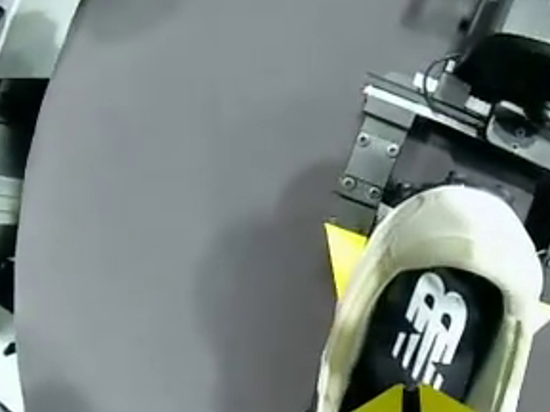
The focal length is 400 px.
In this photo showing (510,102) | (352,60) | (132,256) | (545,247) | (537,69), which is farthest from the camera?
(132,256)

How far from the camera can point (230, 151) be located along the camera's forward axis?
24.9cm

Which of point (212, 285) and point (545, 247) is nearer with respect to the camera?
point (545, 247)

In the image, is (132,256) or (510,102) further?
(132,256)

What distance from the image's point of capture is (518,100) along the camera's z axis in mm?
131

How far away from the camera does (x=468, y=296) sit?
16.3 cm

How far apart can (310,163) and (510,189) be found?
0.116 meters

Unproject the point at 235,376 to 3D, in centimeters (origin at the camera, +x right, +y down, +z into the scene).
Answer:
(-3.0, 10.5, 24.1)

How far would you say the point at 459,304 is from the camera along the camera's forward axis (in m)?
0.165

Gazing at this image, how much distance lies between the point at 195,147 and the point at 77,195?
0.365 ft

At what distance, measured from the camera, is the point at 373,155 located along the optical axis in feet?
0.568

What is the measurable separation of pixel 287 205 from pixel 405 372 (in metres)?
0.114

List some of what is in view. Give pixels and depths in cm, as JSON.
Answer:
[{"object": "black insole", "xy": [430, 334], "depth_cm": 17.0}]

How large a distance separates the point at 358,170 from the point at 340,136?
5.9 cm

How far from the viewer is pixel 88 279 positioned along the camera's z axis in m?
0.281

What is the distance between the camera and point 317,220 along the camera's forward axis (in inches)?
9.05

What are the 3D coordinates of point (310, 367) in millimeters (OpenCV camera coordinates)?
(17, 95, 227)

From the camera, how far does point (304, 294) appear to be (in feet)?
0.754
